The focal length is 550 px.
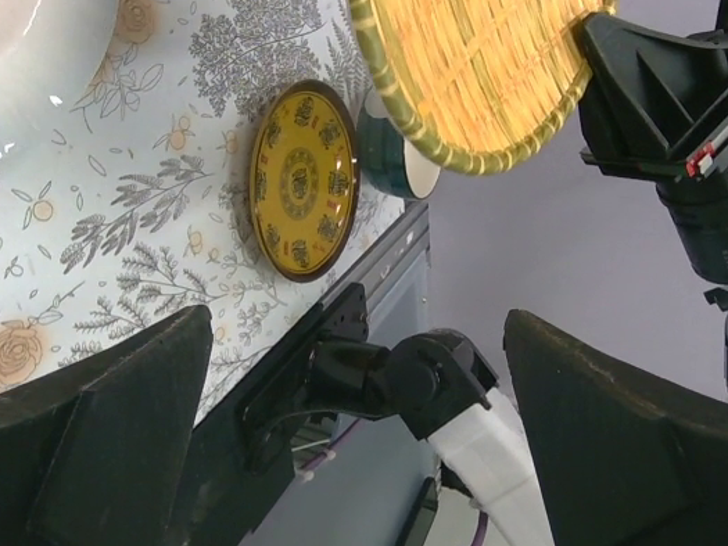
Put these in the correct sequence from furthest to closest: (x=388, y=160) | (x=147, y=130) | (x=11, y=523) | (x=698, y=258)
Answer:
(x=388, y=160)
(x=698, y=258)
(x=147, y=130)
(x=11, y=523)

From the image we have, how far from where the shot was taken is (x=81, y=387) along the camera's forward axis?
0.09 m

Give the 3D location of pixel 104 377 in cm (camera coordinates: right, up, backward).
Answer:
(-4.5, -1.8, -9.4)

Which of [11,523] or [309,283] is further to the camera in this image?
[309,283]

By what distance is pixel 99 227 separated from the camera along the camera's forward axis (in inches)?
10.47

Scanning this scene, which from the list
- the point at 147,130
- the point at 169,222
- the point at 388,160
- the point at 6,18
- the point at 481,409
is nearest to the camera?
the point at 6,18

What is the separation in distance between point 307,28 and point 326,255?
177 mm

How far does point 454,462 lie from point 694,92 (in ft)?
0.93

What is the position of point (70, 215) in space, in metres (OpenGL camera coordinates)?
(-0.137, 0.027, -0.250)

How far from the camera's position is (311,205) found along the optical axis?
0.44m

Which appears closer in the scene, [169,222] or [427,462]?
[169,222]

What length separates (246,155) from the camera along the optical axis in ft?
1.18

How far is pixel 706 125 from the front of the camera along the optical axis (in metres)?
0.27

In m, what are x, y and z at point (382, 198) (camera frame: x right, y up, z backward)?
(0.019, 0.078, -0.572)

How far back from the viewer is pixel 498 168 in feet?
0.75

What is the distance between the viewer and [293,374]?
0.44 m

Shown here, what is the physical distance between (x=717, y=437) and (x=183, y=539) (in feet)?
1.20

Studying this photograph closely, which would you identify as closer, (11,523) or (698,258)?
(11,523)

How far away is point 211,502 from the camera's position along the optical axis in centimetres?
37.8

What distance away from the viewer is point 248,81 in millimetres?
351

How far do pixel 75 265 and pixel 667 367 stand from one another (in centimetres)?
64.6

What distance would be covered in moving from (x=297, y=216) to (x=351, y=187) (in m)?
0.07

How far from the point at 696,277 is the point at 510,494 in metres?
0.36
